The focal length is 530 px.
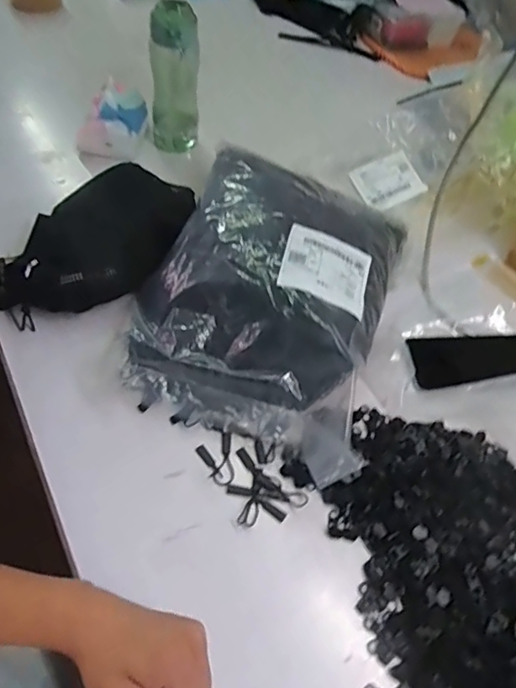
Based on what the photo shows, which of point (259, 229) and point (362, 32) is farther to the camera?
point (362, 32)

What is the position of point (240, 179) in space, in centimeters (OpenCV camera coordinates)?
(-2.2, -20.9, 66.2)

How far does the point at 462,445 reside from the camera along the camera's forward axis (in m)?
0.56

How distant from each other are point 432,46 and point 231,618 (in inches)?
46.66

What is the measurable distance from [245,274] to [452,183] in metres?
0.45

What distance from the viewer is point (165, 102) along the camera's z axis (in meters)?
0.81

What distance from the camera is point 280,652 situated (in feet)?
1.48

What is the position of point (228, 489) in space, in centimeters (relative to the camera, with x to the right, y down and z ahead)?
(-2.9, 14.0, 51.7)

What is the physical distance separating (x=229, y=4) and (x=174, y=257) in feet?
3.08

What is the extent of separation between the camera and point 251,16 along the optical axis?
121.2 centimetres

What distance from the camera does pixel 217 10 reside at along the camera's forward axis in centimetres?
122.2

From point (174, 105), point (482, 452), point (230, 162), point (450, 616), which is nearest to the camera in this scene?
point (450, 616)

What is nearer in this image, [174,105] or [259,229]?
[259,229]

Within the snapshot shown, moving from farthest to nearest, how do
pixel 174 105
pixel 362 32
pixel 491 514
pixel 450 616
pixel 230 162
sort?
pixel 362 32, pixel 174 105, pixel 230 162, pixel 491 514, pixel 450 616

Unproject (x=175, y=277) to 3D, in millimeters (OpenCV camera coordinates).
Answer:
(-92, -74, 585)

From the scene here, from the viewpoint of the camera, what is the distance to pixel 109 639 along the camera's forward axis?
1.139ft

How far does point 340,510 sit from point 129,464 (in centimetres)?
21.3

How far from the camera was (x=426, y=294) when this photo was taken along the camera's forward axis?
692 mm

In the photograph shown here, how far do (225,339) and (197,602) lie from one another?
247 mm

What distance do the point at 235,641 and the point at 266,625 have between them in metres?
0.03

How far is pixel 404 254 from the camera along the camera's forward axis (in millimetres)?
721

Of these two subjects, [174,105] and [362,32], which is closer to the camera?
[174,105]

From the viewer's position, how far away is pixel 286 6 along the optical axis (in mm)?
1223
